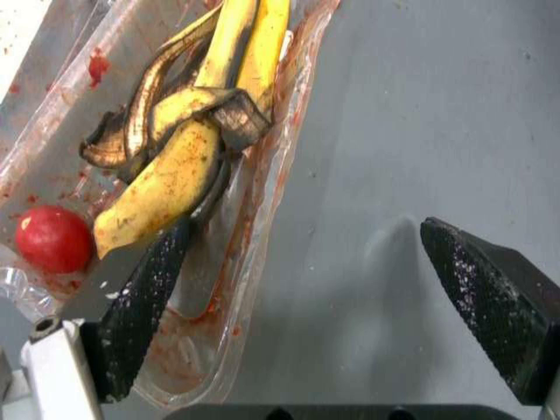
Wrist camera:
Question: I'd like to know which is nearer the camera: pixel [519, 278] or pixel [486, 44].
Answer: pixel [519, 278]

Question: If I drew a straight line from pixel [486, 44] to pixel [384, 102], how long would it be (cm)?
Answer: 7.5

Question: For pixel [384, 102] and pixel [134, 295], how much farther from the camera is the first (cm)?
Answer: 7.5

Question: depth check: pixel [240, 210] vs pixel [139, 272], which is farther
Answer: pixel [240, 210]

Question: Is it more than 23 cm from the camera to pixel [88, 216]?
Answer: No

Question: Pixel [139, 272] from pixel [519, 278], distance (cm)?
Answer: 10.9

